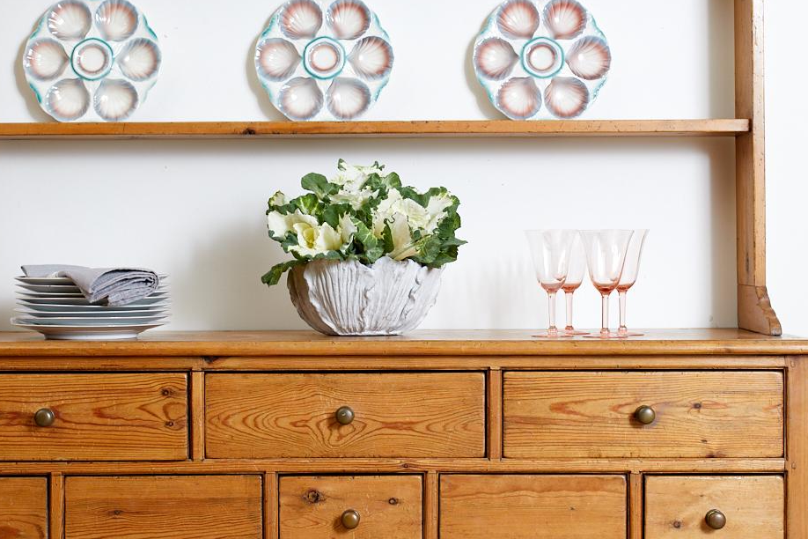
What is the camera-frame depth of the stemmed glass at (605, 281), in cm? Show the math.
Opposite edges: (589, 231), (608, 335)
Real span across the line of sight ≈ 18.6 cm
Apparent span = √((608 − 589)² + (335 − 231)²) = 106 px
Focal length ≈ 1210 px
Depth = focal length × real span ÷ apparent span = 1210 × 18.6 ÷ 106 = 212.3 cm
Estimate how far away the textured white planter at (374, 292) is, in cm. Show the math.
Opposite edges: (286, 282), (441, 282)
Real span across the line of sight ≈ 25.8 cm
Apparent span = 441 − 286 = 155 px
Depth = focal length × real span ÷ apparent span = 1210 × 25.8 ÷ 155 = 201.4 cm
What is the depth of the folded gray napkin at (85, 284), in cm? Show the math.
Opposite edges: (22, 279), (160, 285)
Real span across the line of sight ≈ 23.2 cm
Apparent span = √((160 − 22)² + (285 − 279)²) = 138 px
Depth = focal length × real span ÷ apparent span = 1210 × 23.2 ÷ 138 = 203.4 cm
